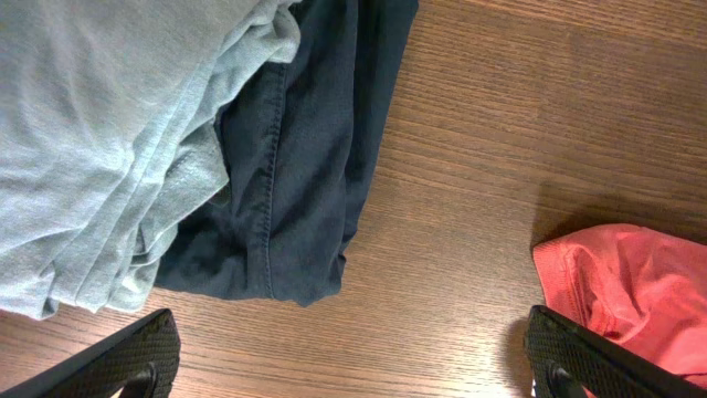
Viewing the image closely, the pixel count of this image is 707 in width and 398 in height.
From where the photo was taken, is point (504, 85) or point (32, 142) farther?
point (504, 85)

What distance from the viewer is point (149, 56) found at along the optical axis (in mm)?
118

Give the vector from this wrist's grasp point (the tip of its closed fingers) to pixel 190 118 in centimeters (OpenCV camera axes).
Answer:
(-6.4, -6.6, 4.6)

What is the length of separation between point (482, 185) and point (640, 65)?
10.8cm

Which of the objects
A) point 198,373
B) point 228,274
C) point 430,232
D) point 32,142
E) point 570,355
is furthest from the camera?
point 198,373

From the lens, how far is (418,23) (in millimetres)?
197

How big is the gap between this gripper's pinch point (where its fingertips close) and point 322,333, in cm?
16.3

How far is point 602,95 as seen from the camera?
205 millimetres

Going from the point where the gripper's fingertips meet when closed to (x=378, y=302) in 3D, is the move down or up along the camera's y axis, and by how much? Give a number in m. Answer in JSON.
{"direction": "down", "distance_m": 0.035}

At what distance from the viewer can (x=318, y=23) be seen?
164 millimetres

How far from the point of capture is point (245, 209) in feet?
0.600

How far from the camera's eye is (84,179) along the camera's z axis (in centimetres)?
13.9

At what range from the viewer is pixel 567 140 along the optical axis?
0.211m

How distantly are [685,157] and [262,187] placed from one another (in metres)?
0.247

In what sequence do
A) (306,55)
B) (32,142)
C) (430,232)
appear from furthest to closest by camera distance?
(430,232)
(306,55)
(32,142)

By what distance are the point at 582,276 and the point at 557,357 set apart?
161 millimetres

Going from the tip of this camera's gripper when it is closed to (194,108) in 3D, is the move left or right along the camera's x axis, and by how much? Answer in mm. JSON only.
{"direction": "left", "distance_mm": 61}

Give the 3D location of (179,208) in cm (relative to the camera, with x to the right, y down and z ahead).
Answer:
(-7.8, 0.4, 15.9)

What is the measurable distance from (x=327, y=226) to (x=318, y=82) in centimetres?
7.0

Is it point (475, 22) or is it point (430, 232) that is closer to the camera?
point (475, 22)

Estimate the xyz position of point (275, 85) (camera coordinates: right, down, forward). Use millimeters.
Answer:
(-36, -53, 165)

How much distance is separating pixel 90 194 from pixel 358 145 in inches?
4.78

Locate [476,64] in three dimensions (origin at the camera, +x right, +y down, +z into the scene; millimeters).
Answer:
(69, -76, 201)

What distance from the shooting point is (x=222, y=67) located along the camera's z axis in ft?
0.474

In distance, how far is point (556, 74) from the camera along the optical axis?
7.96 inches

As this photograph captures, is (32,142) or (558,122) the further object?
(558,122)
